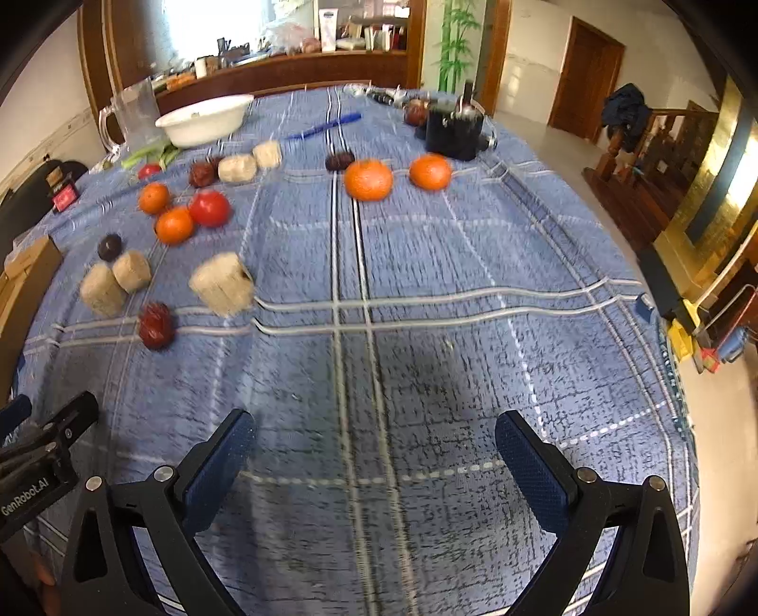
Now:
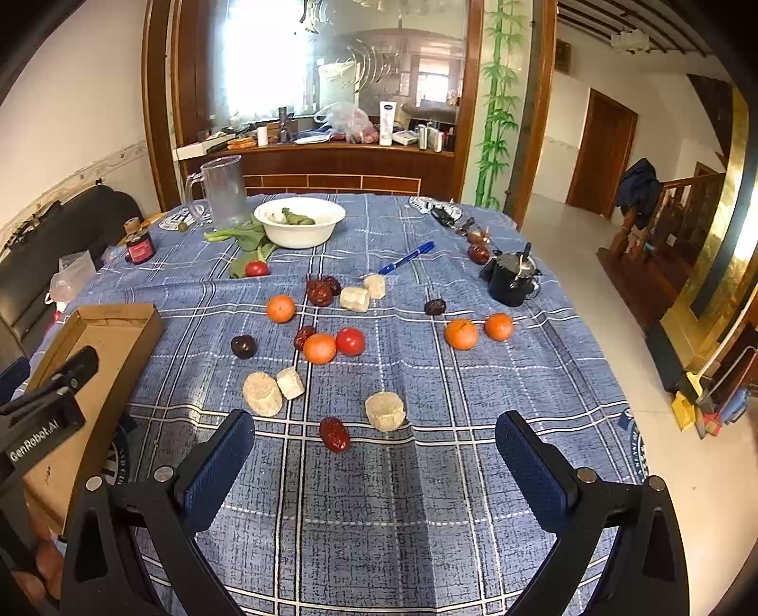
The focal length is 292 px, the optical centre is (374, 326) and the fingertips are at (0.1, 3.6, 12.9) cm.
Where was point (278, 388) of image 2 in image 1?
[111, 277]
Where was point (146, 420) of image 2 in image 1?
[31, 353]
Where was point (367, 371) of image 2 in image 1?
[227, 242]
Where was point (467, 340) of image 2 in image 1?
[373, 184]
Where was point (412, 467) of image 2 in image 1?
[241, 371]
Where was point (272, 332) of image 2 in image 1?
[143, 226]
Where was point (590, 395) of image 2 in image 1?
[584, 264]
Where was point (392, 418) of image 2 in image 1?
[220, 289]
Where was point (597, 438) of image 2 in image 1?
[605, 331]
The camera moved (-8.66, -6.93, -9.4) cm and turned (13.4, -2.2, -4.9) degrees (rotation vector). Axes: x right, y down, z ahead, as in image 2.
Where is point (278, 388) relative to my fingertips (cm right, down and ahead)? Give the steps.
Match in image 1: (111, 277)
Lens distortion: too large to triangulate
Estimated depth ~ 24.3 cm
Right of the camera ~ -8.5 cm
Down from the camera ~ 5.5 cm
From the fingertips = (right, down, depth) - fingertips = (-8.5, 5.5, 24.3) - (0.1, 3.6, 12.9) = (-8.6, 1.9, 11.4) cm
Between the fingers? no
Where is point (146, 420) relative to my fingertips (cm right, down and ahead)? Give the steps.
Match in image 1: (31, 353)
Lens distortion: too large to triangulate
Estimated depth ~ 21.9 cm
Right of the camera ~ -23.4 cm
Down from the camera ~ 9.5 cm
From the fingertips = (right, down, depth) - fingertips = (-23.4, 9.5, 21.9) - (0.1, 3.6, 12.9) = (-23.5, 5.9, 9.0) cm
Between the fingers? no
